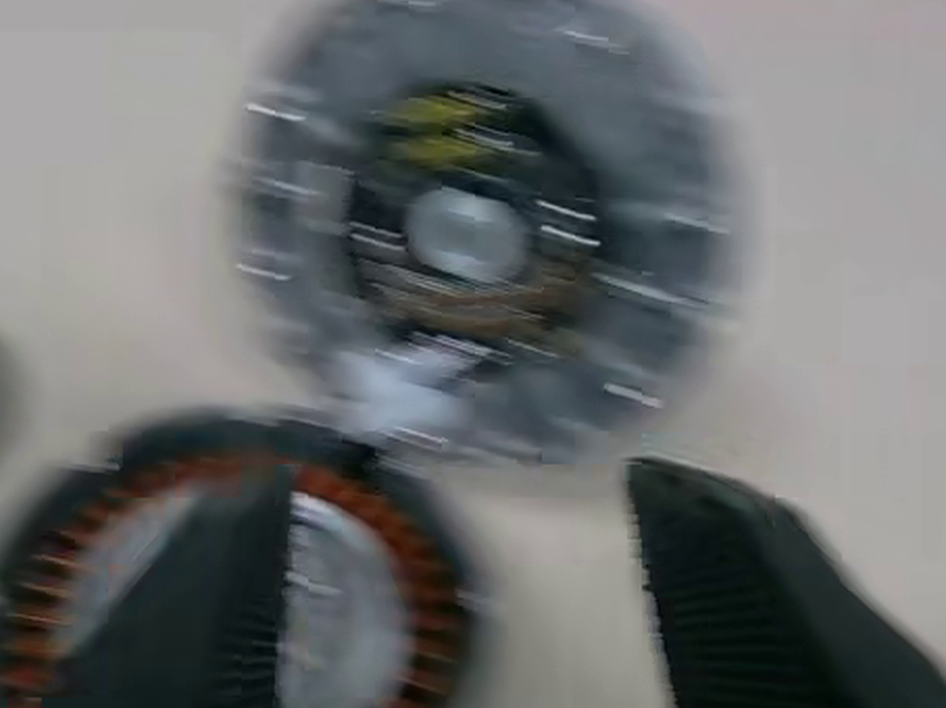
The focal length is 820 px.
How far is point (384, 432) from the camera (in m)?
0.166
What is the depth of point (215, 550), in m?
0.076
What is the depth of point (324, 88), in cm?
14.7
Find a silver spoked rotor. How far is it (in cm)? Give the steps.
Location: (526, 271)
Edges: (245, 196), (730, 215)
Span in pixels = √((730 - 245)² + (215 - 196)²) = 485 px
True span ≈ 8.7 cm
Distance = focal length · true span / span in pixels = 820 · 8.7 / 485 = 14.7 cm
